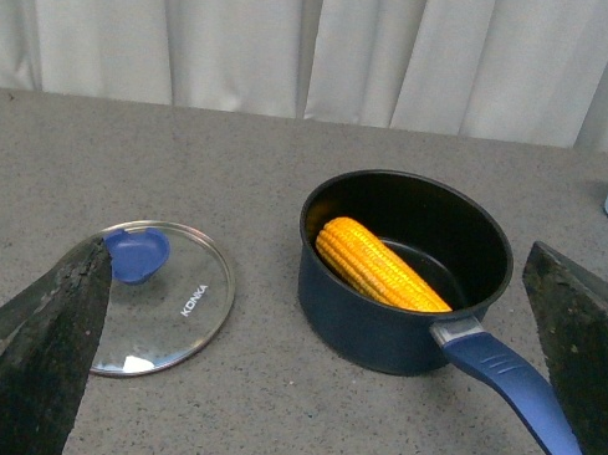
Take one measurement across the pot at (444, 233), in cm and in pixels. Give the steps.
Actual span ≈ 14.2 cm
Opposite edges: (421, 373), (493, 220)
Span in the image = sqrt((493 - 421)^2 + (373 - 220)^2) = 169 px
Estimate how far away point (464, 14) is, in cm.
61.0
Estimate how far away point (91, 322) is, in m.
0.089
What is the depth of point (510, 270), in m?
0.376
